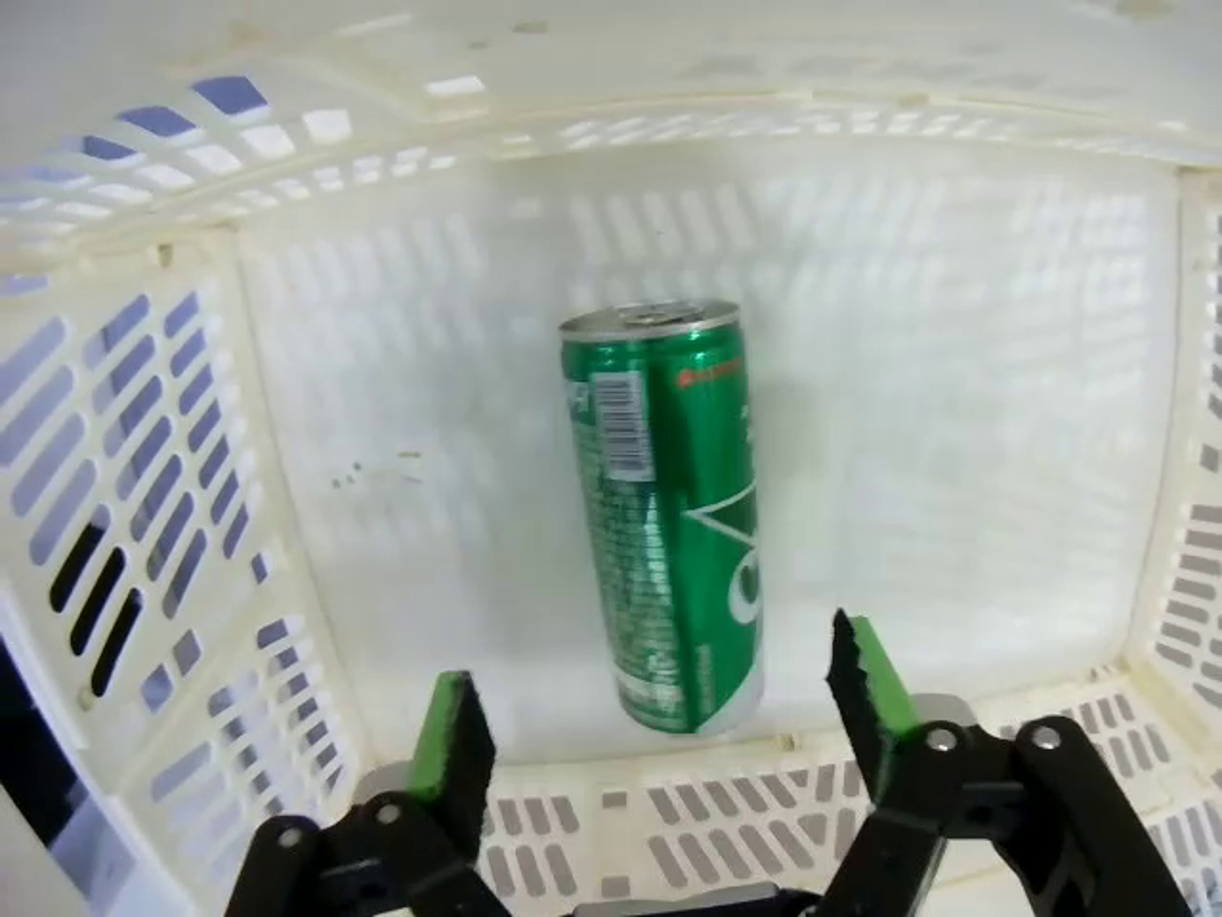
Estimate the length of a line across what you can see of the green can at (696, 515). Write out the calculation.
Actual size ≈ 4.9 cm
Edges: (588, 526), (755, 510)
Size in the image = √((755 - 588)² + (526 - 510)²) = 168 px
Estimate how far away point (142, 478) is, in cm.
15.7
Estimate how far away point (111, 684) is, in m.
0.131
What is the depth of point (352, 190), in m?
0.200
